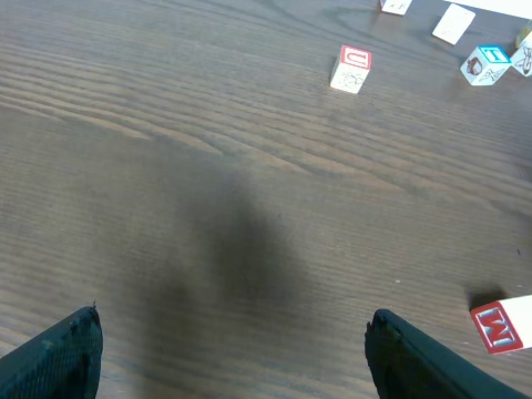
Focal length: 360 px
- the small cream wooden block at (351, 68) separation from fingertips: 12.5 inches.
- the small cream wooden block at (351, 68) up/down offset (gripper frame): Up: 1.3 inches.
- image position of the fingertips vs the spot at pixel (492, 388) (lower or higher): Higher.
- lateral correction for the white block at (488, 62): Right.
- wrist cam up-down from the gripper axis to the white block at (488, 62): Up: 1.4 inches.
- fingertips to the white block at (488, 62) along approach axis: 13.1 inches.
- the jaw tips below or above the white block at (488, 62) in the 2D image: Below.
